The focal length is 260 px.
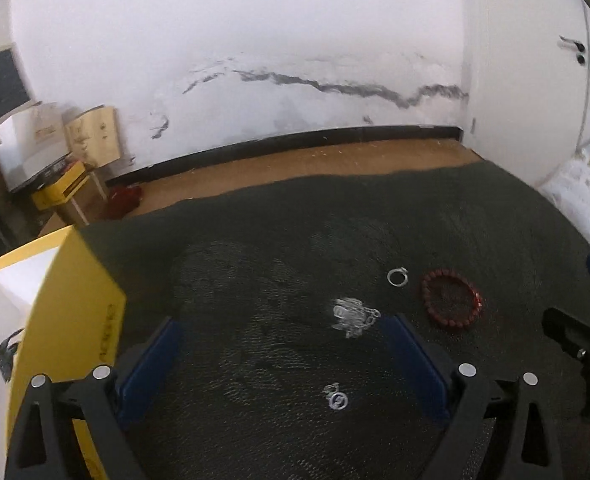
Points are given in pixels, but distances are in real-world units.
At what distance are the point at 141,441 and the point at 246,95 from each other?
146.2 cm

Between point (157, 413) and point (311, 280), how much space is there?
184 mm

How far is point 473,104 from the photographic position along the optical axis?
124.0 cm

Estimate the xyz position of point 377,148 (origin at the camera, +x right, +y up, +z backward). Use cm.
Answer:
(49.9, 55.1, -144.1)

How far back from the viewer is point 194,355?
0.19 metres

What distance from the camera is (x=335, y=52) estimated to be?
112.8 centimetres

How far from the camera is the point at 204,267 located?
0.867 ft

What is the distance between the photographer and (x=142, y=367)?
0.227 ft

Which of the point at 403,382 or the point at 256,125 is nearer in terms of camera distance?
the point at 403,382

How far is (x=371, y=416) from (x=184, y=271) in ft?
0.75

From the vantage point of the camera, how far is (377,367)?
174mm

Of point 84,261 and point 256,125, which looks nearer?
point 84,261

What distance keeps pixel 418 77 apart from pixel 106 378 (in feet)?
5.88

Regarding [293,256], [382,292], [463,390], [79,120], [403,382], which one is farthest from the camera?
[79,120]

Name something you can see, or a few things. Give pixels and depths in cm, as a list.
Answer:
- yellow box (70, 309): 13.8 cm

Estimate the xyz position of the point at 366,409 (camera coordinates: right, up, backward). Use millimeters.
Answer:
(53, -120, -151)

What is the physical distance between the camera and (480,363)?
0.517 ft

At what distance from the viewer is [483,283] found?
214 mm
